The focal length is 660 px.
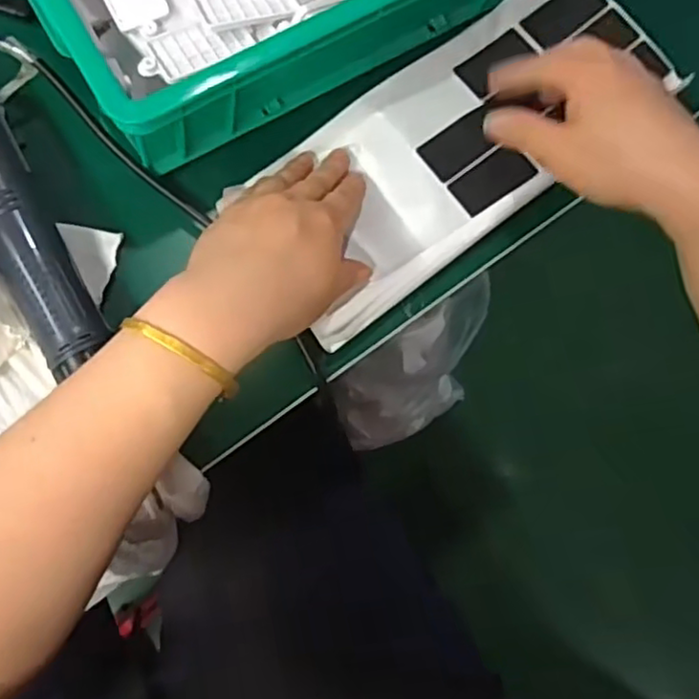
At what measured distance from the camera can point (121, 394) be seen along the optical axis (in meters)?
0.26

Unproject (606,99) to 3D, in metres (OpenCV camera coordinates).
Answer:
(0.130, -0.136, 0.379)

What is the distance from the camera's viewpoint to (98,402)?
0.863ft

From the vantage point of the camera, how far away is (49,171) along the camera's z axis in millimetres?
377

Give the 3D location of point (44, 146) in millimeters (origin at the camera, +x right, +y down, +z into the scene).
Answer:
(-196, -130, 383)

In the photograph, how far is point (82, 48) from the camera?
1.085 ft

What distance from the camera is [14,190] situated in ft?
1.14

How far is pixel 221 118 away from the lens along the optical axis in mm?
394

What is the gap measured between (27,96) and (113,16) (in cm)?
8.0

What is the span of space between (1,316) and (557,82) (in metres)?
0.34

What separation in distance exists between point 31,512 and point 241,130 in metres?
0.27

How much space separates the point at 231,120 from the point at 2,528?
0.27m

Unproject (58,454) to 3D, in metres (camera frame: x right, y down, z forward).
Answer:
(-0.119, 0.042, 0.251)

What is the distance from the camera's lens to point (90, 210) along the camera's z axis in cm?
38.4

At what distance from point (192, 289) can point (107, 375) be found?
0.06m

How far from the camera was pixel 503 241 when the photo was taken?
447mm

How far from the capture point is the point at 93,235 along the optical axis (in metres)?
0.37
